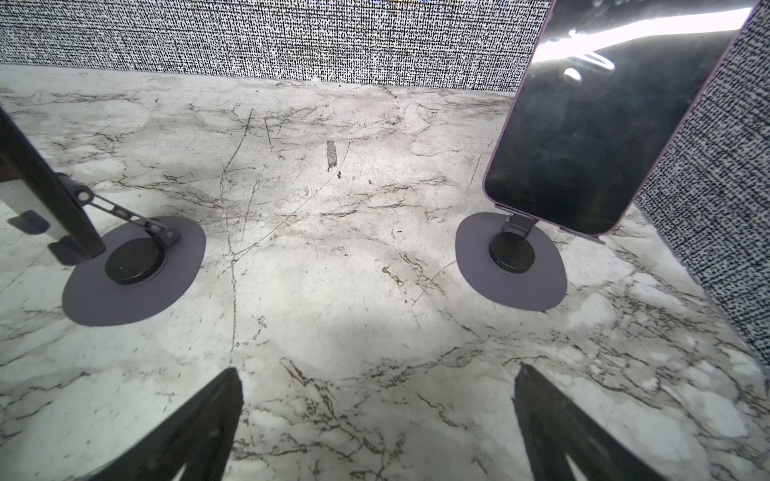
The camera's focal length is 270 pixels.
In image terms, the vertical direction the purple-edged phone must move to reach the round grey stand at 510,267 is down.
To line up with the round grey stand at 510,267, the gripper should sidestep right.
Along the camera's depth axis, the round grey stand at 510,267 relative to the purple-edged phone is farther.
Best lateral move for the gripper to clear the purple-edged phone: left.
